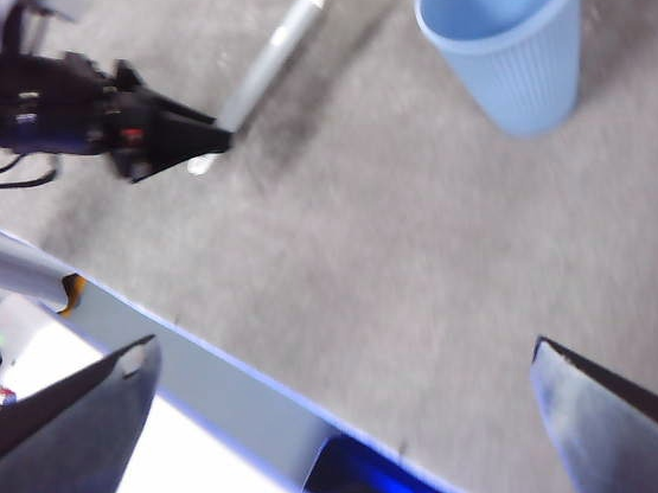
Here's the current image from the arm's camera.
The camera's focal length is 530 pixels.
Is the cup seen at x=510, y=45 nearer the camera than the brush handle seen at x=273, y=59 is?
yes
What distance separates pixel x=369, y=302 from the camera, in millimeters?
about 359 mm
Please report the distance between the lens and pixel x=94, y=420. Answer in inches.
about 3.3 in
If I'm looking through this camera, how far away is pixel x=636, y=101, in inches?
about 12.4 in
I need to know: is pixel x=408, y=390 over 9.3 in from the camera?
yes
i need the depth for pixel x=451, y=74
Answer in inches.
about 15.3 in
